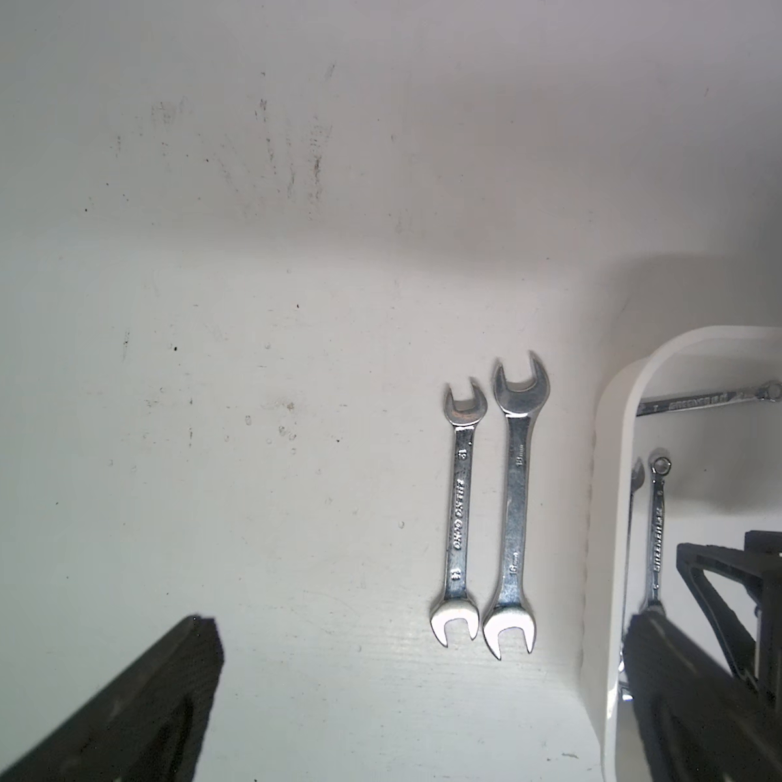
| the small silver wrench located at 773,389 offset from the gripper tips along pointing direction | 183 millimetres |
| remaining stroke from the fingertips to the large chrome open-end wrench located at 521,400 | 179 millimetres |
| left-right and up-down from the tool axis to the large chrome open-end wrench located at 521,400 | 59 millimetres right and 44 millimetres down |
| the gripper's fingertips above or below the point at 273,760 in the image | above |
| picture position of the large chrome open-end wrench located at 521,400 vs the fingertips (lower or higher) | higher |
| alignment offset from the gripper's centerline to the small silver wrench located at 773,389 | 219 millimetres right and 39 millimetres down |
